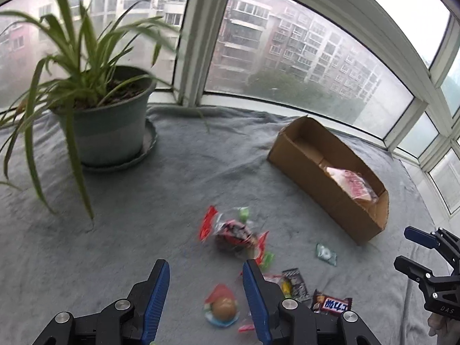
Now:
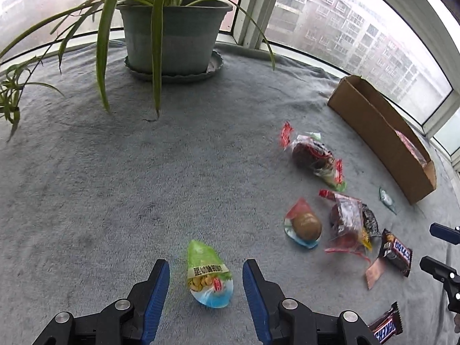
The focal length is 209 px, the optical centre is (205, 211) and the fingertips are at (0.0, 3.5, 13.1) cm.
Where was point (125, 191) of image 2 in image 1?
[79, 291]
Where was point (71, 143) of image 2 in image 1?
[33, 244]
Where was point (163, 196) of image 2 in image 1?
[105, 295]
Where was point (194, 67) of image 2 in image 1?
[127, 154]
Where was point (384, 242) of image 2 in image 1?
[313, 303]
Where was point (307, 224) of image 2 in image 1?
[221, 309]
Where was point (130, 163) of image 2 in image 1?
[79, 266]
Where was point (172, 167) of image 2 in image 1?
[110, 269]
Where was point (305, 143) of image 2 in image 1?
[222, 234]
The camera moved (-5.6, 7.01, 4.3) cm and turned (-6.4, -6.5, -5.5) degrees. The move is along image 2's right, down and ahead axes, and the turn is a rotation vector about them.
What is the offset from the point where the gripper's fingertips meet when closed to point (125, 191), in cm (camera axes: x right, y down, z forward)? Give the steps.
Same point in image 1: (79, 291)
Lens distortion: too large to triangulate
Estimated depth ~ 16.6 cm
Right of the camera ~ -6.7 cm
Down from the camera ~ -1.6 cm
From the fingertips = (right, down, depth) - fingertips = (-6.7, -1.6, 16.6) - (0.0, 3.5, 13.1) = (-6.7, -5.1, 3.5) cm
Between the fingers? no
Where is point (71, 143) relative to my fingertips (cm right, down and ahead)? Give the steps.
Same point in image 1: (33, 244)
Lens distortion: too large to triangulate
Estimated depth ~ 17.8 cm
Right of the camera ~ -14.1 cm
Down from the camera ~ -7.1 cm
From the fingertips = (right, down, depth) - fingertips = (-14.1, -7.1, 17.8) - (0.0, 3.5, 13.1) = (-14.1, -10.6, 4.7) cm
Between the fingers? no
